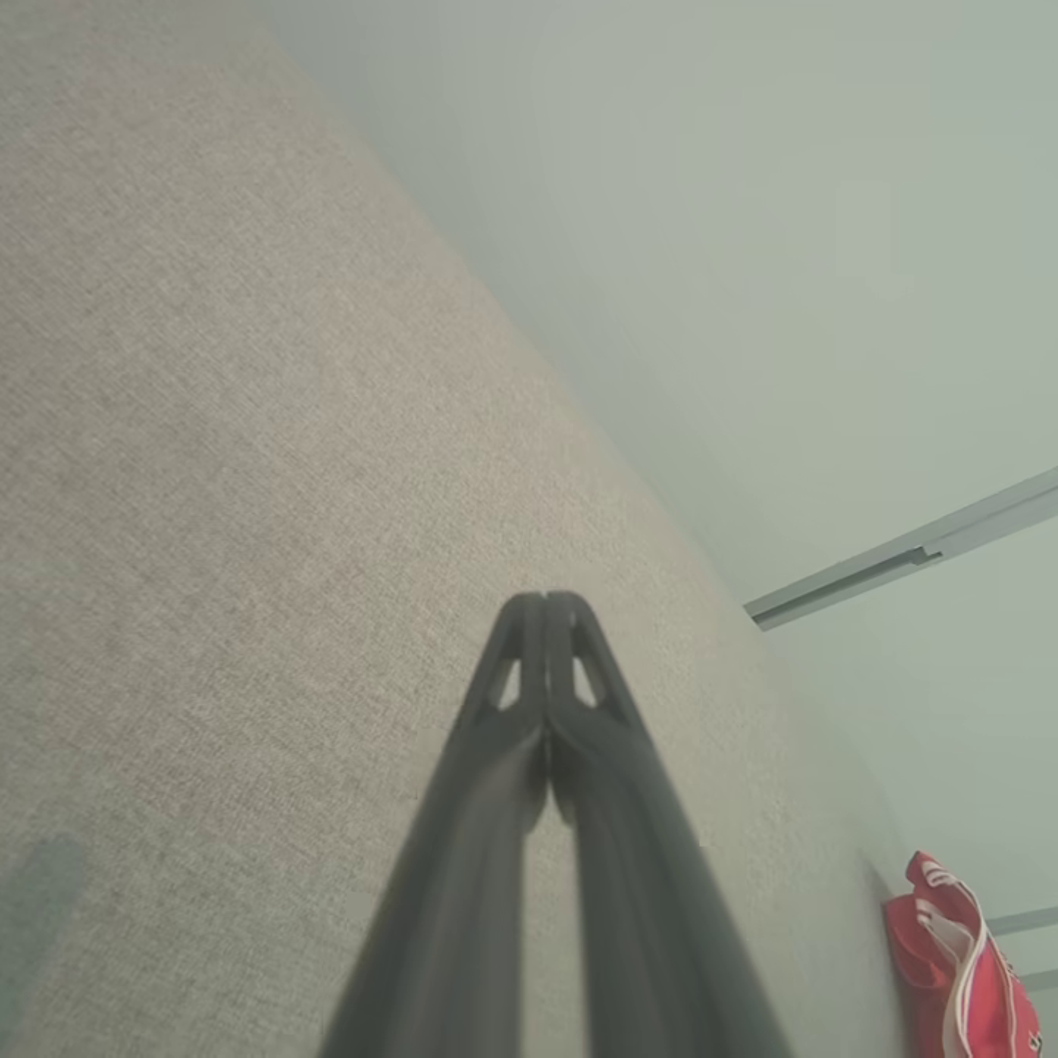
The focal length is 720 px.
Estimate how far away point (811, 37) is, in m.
0.600
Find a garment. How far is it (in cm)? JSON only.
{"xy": [964, 963], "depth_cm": 46.8}
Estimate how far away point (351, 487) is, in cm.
25.7
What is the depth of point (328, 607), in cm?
22.7
